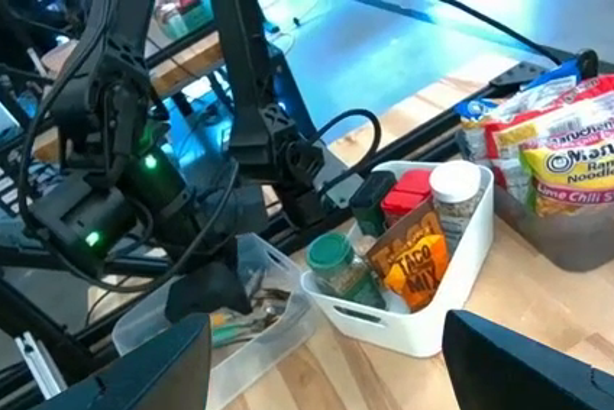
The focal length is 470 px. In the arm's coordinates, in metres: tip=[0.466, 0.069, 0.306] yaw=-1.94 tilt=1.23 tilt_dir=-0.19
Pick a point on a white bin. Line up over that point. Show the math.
White bin: pixel (403, 332)
Going straight down, the gripper lands: below the image
Error right in the image ≈ -0.031 m
Error up in the image ≈ 0.198 m
Image right, in the arm's axes = (cos(yaw), sin(yaw)) = (cos(-1.94), sin(-1.94)) = (-0.361, -0.933)
Image up, in the arm's axes = (-sin(yaw), cos(yaw)) = (0.933, -0.361)
Move = error right × image right + error up × image up = -0.031 × (-0.361, -0.933) + 0.198 × (0.933, -0.361) = (0.196, -0.043) m
Target = tip + move = (0.466, 0.069) + (0.196, -0.043) = (0.662, 0.026) m
Length of the move = √(0.196² + (-0.043)²) = 0.201 m
Lined up before moving (within 0.02 m)? 0.201 ≥ 0.02, so no
